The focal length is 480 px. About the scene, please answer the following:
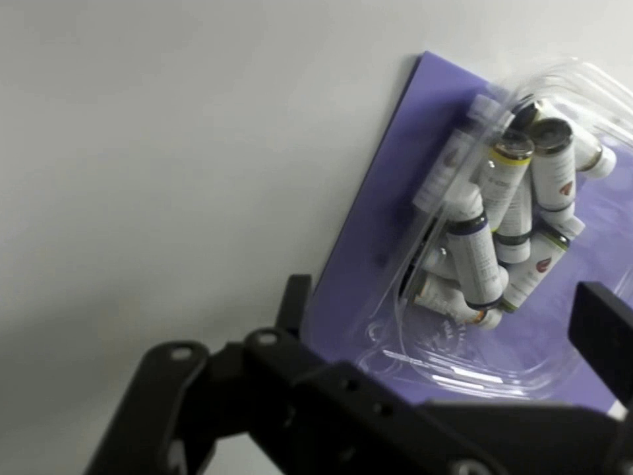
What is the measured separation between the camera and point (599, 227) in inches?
13.10

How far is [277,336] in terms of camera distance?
11.7 centimetres

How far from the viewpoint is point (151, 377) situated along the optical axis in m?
0.102

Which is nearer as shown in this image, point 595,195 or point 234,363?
point 234,363

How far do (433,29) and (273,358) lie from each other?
20.9 cm

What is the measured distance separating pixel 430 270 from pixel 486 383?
0.489 ft

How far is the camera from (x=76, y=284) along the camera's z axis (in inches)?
10.75

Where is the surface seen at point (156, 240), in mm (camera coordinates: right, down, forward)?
(-87, 2, 273)

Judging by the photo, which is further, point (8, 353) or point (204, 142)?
point (8, 353)

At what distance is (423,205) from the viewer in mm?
271

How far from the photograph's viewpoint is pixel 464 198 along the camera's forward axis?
0.820ft

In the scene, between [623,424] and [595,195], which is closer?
[623,424]

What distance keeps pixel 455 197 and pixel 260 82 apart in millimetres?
116

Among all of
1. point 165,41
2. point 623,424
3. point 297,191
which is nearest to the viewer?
point 623,424

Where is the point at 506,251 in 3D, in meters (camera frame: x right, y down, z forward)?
(0.122, 0.009, 0.303)

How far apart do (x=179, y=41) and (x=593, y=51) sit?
23.1 cm

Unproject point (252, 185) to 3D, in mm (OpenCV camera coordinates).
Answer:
(-35, -29, 271)

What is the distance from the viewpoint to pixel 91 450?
1.076 ft

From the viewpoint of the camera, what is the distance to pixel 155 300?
0.950ft

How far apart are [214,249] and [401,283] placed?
0.113 metres

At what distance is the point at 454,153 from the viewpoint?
26.1 centimetres

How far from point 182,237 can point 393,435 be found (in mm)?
219

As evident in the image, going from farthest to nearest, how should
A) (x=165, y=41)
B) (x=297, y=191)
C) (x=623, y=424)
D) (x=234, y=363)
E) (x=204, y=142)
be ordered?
(x=297, y=191)
(x=204, y=142)
(x=165, y=41)
(x=234, y=363)
(x=623, y=424)
